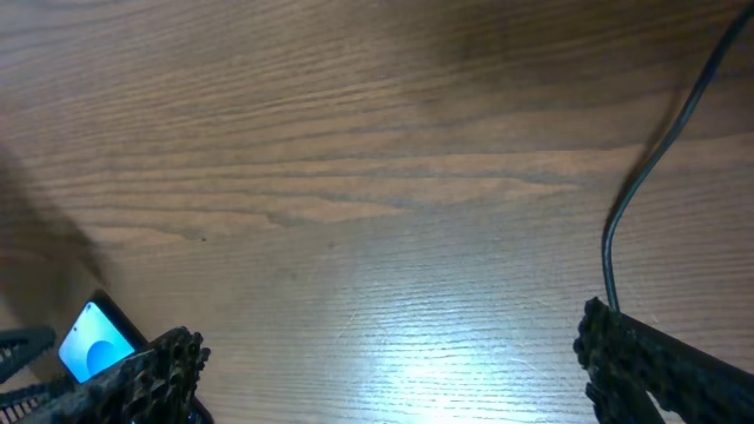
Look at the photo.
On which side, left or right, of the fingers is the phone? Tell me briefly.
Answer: Going by the photo, left.
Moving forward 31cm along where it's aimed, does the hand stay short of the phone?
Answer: No
